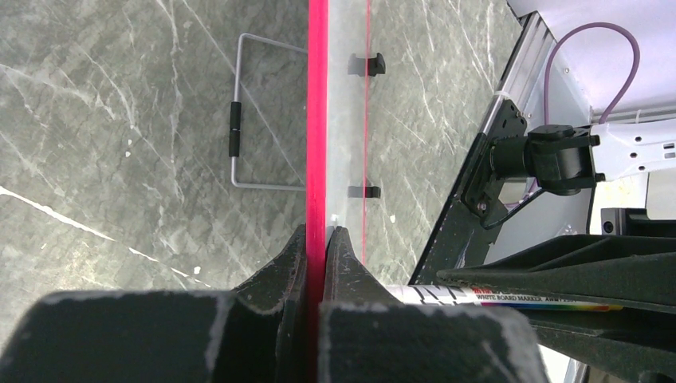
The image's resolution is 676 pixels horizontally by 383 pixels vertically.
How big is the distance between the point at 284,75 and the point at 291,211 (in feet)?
0.480

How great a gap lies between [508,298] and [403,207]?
31.1 cm

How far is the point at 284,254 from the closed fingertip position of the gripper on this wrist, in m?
0.046

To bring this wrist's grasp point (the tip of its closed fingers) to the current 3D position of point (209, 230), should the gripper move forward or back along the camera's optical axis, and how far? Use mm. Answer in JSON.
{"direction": "forward", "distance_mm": 184}

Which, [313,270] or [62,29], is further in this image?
[62,29]

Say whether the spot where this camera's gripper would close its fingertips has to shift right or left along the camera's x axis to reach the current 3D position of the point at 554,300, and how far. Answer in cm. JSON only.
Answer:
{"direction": "right", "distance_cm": 9.9}

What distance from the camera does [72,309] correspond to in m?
0.033

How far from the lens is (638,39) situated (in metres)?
0.577

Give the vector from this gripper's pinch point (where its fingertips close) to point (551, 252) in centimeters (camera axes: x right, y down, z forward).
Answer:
(11.5, 1.2, 2.4)

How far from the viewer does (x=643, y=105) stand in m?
0.680

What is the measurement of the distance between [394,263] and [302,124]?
0.218 m

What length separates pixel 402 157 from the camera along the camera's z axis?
1.505 ft

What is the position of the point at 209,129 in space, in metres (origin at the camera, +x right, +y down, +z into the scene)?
(-0.123, -0.062, 0.331)

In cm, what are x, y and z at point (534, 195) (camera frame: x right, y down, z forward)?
(34.5, 0.4, 59.7)

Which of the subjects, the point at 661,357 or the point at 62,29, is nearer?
the point at 661,357

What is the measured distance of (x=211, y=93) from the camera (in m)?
0.331

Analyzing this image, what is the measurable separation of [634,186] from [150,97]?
41.05 inches

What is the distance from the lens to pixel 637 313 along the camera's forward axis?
5.53 inches

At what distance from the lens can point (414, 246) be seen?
47.4 cm

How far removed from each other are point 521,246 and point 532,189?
4.09 inches

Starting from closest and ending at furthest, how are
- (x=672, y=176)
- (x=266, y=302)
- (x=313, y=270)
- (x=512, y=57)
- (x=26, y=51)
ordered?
1. (x=266, y=302)
2. (x=313, y=270)
3. (x=26, y=51)
4. (x=512, y=57)
5. (x=672, y=176)

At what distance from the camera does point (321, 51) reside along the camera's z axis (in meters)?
0.107

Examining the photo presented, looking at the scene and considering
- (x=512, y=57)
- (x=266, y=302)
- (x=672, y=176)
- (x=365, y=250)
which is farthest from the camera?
(x=672, y=176)

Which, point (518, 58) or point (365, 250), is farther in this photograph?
point (518, 58)

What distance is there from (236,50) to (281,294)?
0.325m

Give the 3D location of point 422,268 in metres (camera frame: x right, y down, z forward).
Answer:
(0.118, 0.104, 0.480)

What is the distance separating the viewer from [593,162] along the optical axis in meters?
0.411
